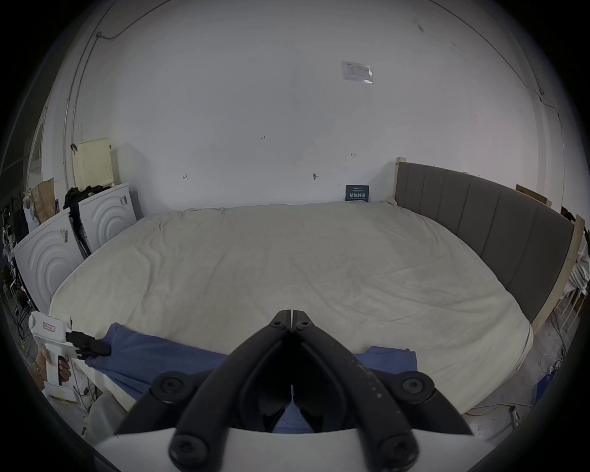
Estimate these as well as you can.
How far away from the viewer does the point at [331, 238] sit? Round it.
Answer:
Approximately 66 centimeters.
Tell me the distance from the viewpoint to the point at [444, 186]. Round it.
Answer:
Approximately 58 centimeters.
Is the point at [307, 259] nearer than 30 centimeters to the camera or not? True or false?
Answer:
False.
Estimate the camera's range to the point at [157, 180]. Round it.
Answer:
Approximately 113 centimeters.
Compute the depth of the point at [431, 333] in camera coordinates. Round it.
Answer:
Approximately 25 centimeters.
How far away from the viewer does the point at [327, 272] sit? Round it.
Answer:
Approximately 48 centimeters.
